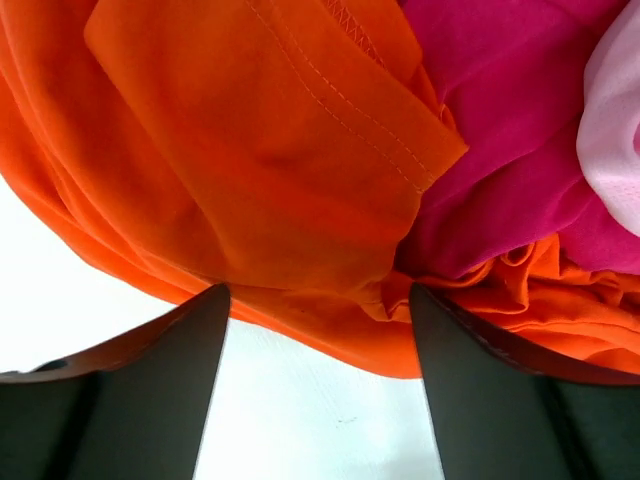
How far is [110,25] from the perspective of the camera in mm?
125

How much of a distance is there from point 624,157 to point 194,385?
13.1cm

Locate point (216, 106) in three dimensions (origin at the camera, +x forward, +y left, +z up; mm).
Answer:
(131, 35, 47)

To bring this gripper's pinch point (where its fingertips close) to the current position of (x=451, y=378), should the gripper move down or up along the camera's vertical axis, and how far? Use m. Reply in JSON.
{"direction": "down", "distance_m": 0.018}

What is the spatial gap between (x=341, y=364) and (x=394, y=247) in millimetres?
152

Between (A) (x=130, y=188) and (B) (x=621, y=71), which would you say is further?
(A) (x=130, y=188)

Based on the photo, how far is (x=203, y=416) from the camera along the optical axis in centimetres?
12.1

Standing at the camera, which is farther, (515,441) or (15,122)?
(15,122)

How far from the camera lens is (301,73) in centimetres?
12.3

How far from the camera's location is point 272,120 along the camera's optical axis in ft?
0.426

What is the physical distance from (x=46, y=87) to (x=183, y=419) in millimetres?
117

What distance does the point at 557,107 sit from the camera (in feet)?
0.406

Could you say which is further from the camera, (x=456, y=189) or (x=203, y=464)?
(x=203, y=464)

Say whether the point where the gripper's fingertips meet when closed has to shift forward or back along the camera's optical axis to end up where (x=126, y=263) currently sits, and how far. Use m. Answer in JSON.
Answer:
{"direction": "forward", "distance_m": 0.034}

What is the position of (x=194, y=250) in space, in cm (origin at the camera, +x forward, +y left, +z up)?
(14.5, 4.7, -0.2)

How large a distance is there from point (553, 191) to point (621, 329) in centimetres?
10.4

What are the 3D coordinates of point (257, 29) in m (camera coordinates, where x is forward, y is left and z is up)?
(0.120, 0.020, 0.067)

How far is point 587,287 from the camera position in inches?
7.37

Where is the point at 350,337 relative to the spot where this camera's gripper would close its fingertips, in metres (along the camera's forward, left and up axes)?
(0.017, -0.014, -0.022)

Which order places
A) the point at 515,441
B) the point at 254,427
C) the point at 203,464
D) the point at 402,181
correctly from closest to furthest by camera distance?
the point at 515,441 → the point at 402,181 → the point at 254,427 → the point at 203,464

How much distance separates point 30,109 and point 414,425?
31.1 cm

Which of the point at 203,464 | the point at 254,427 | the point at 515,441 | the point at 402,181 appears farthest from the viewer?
the point at 203,464

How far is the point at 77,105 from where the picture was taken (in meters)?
0.135

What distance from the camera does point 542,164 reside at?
0.132 metres

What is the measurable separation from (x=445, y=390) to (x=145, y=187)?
123mm

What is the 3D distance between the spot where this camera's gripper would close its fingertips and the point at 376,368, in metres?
0.061

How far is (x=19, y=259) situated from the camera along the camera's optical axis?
0.227m
